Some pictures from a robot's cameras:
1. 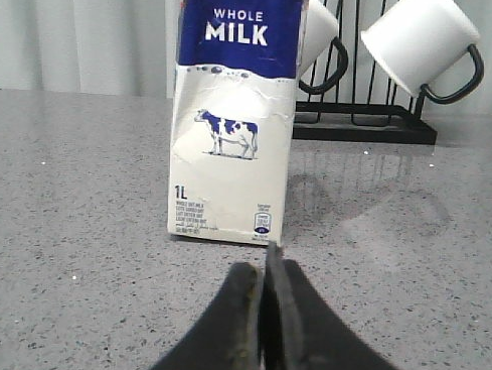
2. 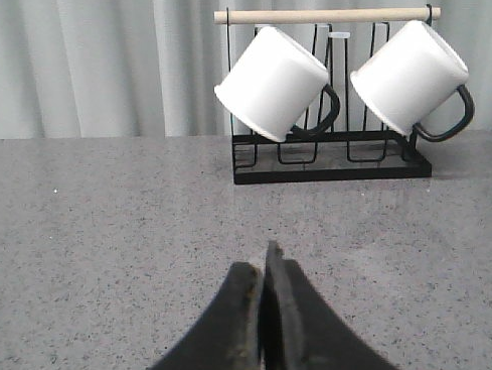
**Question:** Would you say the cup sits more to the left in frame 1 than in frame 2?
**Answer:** no

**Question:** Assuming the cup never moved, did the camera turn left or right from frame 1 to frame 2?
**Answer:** right

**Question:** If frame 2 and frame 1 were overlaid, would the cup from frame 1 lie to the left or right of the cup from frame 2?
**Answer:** right

